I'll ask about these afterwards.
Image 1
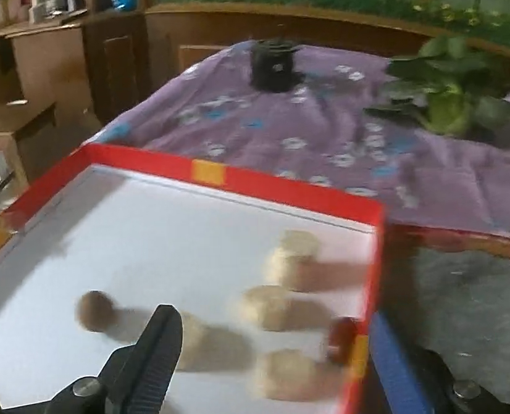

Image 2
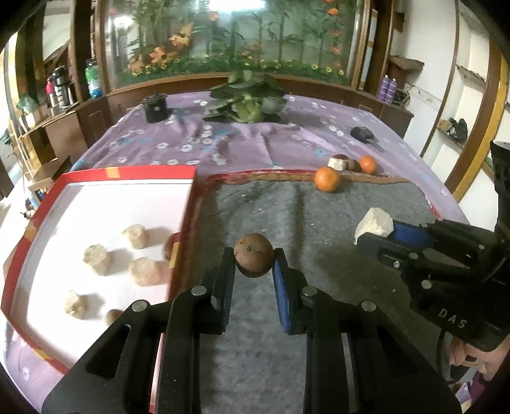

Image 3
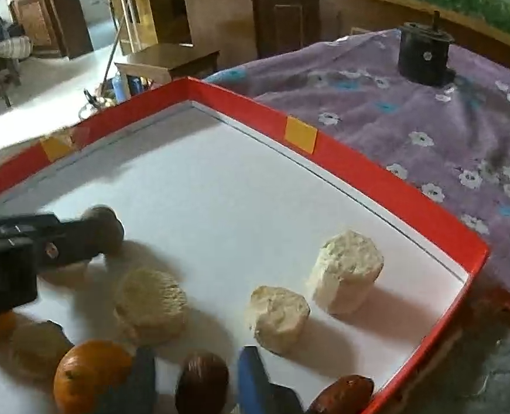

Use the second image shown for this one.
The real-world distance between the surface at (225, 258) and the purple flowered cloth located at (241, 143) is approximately 10.6 inches.
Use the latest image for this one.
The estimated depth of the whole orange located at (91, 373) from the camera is 3.9 inches.
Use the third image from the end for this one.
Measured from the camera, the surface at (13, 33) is 48.4 inches away.
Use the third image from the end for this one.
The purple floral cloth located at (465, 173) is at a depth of 13.4 inches.
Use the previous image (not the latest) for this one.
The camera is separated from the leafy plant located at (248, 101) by 14.1 inches.
